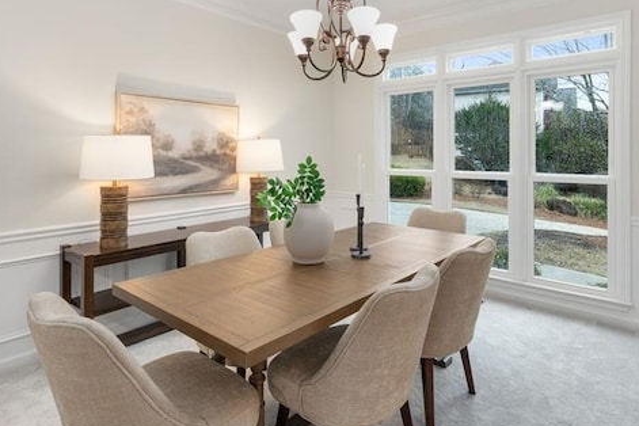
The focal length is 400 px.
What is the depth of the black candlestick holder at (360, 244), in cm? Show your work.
Edge pixels: (355, 194), (363, 259)
True span ≈ 37.1 cm
Span in the image = √((363 - 355)² + (259 - 194)²) = 65 px
Depth = focal length × true span / span in the image = 400 × 37.1 / 65 = 228.3 cm
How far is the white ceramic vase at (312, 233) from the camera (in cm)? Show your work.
Edge pixels: (308, 203), (308, 264)
True span ≈ 31.0 cm
Span in the image = 264 - 203 = 61 px
Depth = focal length × true span / span in the image = 400 × 31.0 / 61 = 203.3 cm
